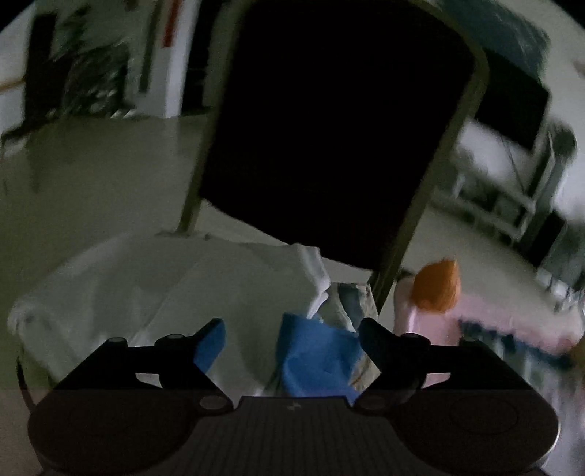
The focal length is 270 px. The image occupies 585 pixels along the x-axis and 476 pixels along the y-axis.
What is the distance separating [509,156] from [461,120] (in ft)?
7.256

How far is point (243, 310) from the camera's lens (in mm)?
218

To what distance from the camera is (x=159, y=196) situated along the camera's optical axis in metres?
1.384

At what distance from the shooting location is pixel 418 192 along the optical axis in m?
0.316

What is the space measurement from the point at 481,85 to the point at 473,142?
2.040 metres

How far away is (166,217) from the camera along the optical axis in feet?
4.091

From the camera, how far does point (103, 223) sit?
1.121 m

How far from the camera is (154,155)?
1.833 m

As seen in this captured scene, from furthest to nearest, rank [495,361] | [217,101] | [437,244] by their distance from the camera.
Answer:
[437,244], [217,101], [495,361]

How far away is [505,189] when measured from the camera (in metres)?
1.688

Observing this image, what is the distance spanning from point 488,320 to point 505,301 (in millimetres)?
1093

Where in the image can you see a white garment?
[146,293]

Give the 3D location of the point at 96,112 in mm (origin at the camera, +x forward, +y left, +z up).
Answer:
(2628, 2784, 2043)

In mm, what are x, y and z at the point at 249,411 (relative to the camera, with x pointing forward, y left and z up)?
(57, 11, -37)

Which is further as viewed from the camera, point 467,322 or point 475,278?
point 475,278

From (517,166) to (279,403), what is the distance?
102.86 inches

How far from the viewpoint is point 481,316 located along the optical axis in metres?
0.460

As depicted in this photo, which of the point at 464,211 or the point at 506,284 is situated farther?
the point at 464,211
